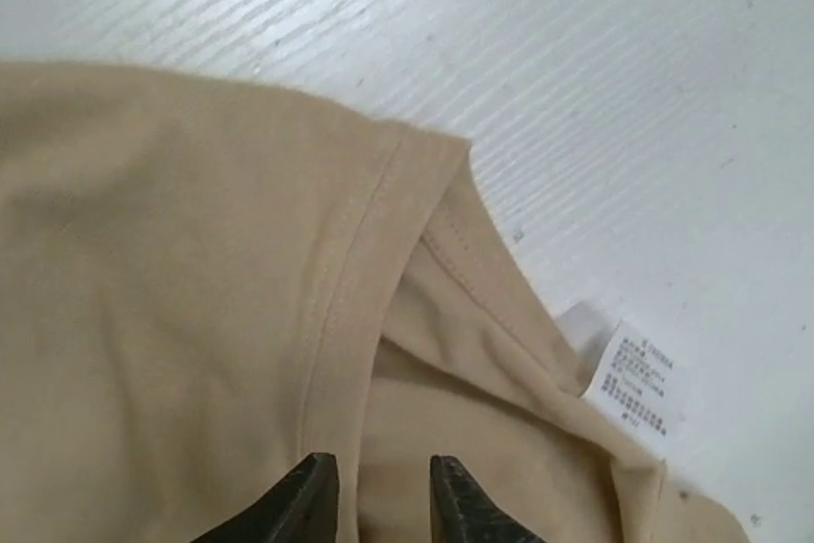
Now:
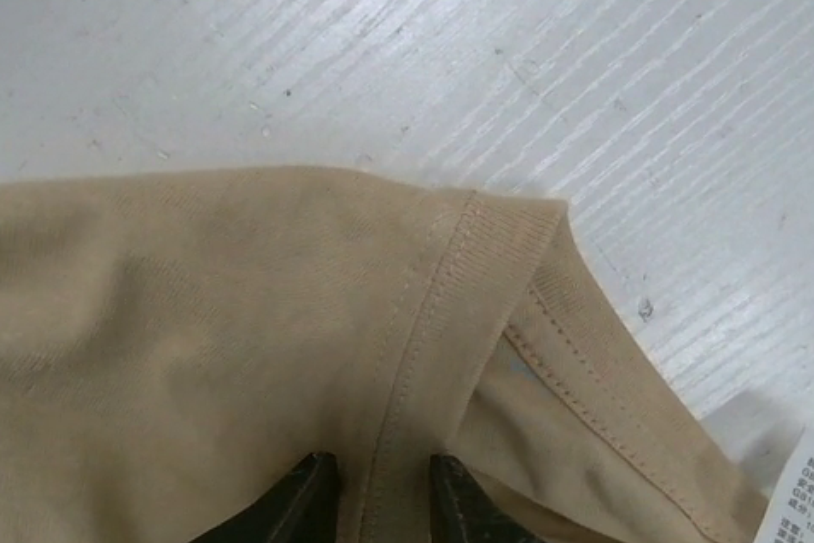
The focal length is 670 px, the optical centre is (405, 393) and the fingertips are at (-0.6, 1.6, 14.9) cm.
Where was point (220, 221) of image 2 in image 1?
[220, 126]
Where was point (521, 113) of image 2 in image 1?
[442, 83]
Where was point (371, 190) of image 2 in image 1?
[334, 120]
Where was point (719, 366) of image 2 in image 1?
[564, 280]
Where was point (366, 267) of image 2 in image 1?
[327, 180]
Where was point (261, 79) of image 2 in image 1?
[258, 29]
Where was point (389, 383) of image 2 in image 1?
[338, 272]
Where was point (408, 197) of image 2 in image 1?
[362, 127]
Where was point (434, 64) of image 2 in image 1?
[385, 39]
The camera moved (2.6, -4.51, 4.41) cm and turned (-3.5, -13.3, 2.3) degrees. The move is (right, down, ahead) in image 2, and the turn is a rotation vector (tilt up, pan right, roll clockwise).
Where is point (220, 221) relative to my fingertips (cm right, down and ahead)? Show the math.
Same point in image 1: (220, 126)
Lens distortion: small
With the camera's turn undone = (220, 126) rotated by (3.5, 13.3, -2.3) degrees = (366, 93)
Disparity in x = 366 - 220 = 146 px
Pixels from centre = 366 - 405 = -39 px
Depth = (focal length · move right - pixels from centre · move ahead) / disparity = (670 · 2.6 - (-39) · 4.41) / 146 = (1742 - (-171.99)) / 146 = 1913.99 / 146 = 13.1 cm
Right of the camera = (x - centre x) · depth / focal length = (220 - 405) · 13.1 / 670 = -3.6 cm
Down from the camera = (y - centre y) · depth / focal length = (221 - 393) · 13.1 / 670 = -3.4 cm
From the fingertips = (right, down, depth) - fingertips = (-3.6, -3.4, 13.1) - (-0.6, 1.6, 14.9) = (-3.0, -5.0, -1.8) cm
Between the fingers? no
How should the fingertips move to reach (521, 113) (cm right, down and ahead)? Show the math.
Same point in image 1: (442, 83)
Lens distortion: small
With the camera's turn undone = (442, 83) rotated by (3.5, 13.3, -2.3) degrees = (592, 13)
Disparity in y = 13 - 113 = -100 px
Pixels from centre = 13 - 393 = -380 px
Depth = (focal length · move down - pixels from centre · move ahead) / disparity = (670 · (-4.51) - (-380) · 4.41) / (-100) = (-3021.7 - (-1675.8)) / (-100) = -1345.9 / (-100) = 13.5 cm
Right of the camera = (x - centre x) · depth / focal length = (521 - 405) · 13.5 / 670 = 2.3 cm
Down from the camera = (y - centre y) · depth / focal length = (113 - 393) · 13.5 / 670 = -5.6 cm
From the fingertips = (right, down, depth) - fingertips = (2.3, -5.6, 13.5) - (-0.6, 1.6, 14.9) = (2.9, -7.2, -1.4) cm
Between the fingers? no
